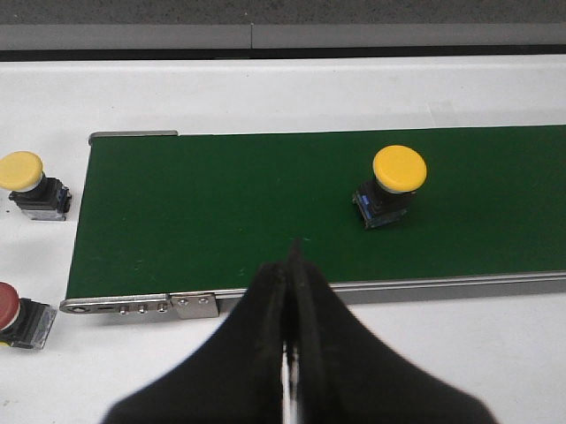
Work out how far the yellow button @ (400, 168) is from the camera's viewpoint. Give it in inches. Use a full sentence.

Looking through the camera, the yellow button @ (400, 168) is about 12.6 inches away.

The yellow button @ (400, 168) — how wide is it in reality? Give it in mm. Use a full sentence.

In reality, the yellow button @ (400, 168) is 38 millimeters wide.

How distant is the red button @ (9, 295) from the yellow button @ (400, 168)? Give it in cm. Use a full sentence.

A straight line from the yellow button @ (400, 168) to the red button @ (9, 295) would be 30.0 centimeters long.

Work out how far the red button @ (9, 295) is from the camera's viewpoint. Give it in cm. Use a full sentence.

In camera coordinates, the red button @ (9, 295) has a depth of 31.8 centimeters.

